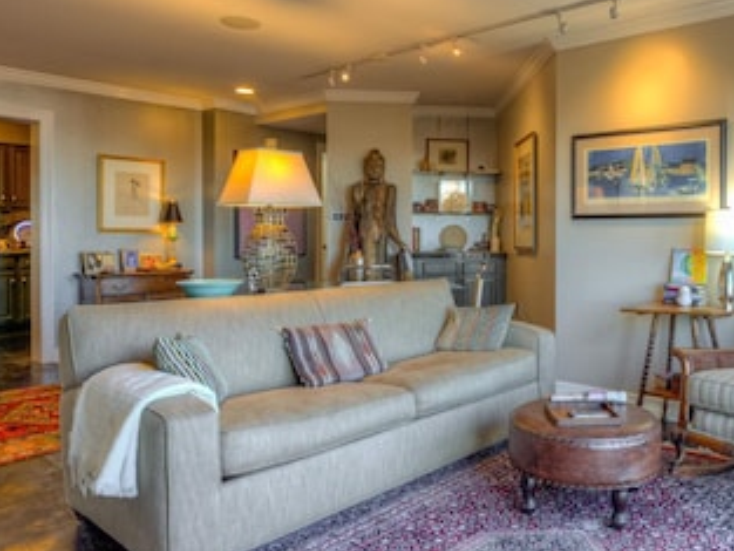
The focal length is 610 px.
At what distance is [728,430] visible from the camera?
2536 millimetres

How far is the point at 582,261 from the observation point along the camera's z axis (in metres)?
4.08

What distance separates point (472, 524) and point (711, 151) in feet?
8.45

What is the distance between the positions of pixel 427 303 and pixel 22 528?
82.7 inches

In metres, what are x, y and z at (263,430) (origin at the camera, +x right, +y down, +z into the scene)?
(-0.33, 0.53, 2.28)

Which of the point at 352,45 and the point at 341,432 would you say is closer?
the point at 341,432

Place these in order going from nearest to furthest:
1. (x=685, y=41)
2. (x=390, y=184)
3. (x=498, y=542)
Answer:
1. (x=498, y=542)
2. (x=685, y=41)
3. (x=390, y=184)

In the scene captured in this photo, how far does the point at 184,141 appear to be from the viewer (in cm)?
674

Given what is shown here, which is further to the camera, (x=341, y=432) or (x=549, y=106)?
(x=549, y=106)

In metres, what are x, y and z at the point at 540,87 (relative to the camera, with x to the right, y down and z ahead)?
(1.42, -1.52, 4.70)

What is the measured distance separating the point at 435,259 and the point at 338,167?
128 cm

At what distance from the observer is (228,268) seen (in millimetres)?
6896

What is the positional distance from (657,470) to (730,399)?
57 centimetres

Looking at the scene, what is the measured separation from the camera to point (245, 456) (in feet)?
7.28

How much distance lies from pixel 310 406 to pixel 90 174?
4597 mm

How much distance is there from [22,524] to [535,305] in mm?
3491

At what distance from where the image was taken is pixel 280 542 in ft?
7.90

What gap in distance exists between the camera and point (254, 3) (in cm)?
378

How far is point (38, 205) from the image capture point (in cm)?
597

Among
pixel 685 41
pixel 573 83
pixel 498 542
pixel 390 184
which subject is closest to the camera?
pixel 498 542

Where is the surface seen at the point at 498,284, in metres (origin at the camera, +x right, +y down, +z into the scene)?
(1.36, 0.09, 6.05)

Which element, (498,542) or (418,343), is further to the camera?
(418,343)

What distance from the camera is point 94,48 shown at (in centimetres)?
493
